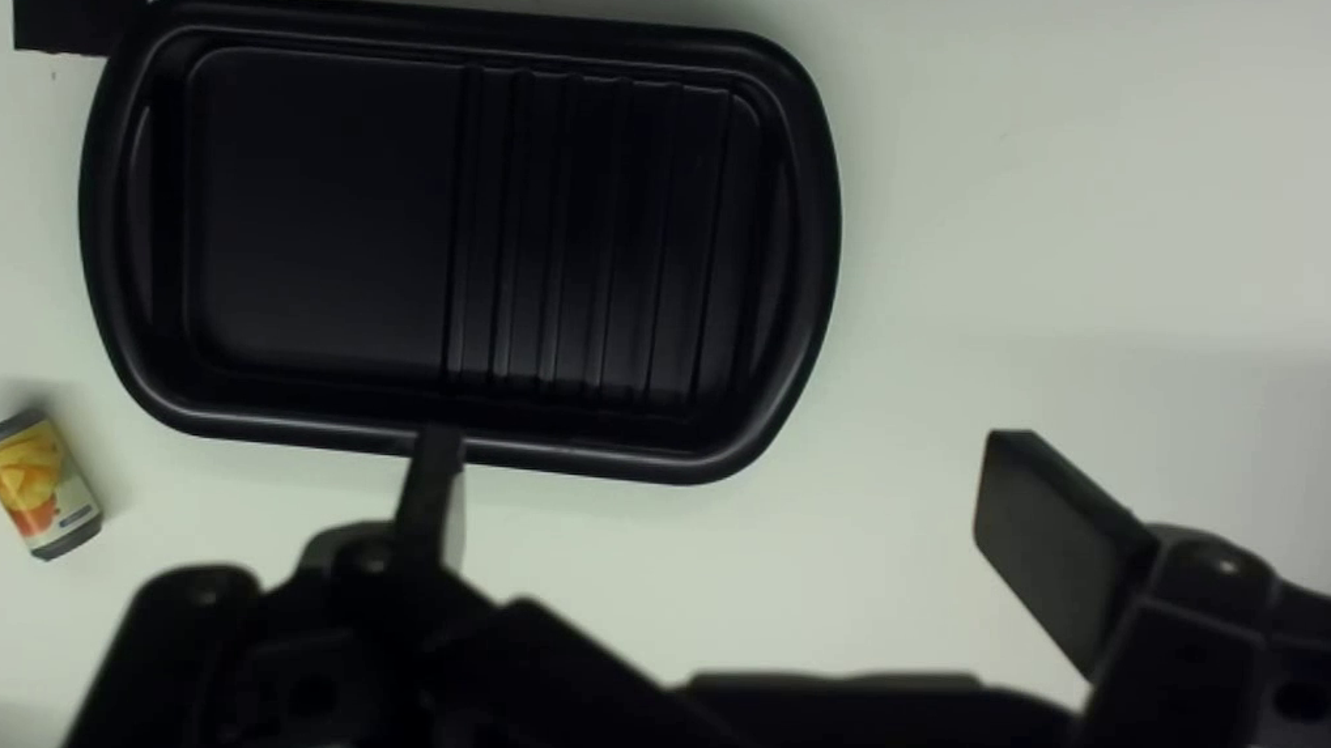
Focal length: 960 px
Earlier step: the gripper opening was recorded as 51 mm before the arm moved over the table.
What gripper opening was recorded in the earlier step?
51 mm

Estimate the distance between the camera and the black ridged tray at 464,230.
Around 33.8 centimetres.

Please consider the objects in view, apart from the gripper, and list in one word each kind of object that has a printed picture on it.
Can

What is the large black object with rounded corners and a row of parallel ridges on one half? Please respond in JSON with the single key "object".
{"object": "tray"}

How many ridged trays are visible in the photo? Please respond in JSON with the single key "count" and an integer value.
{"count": 1}

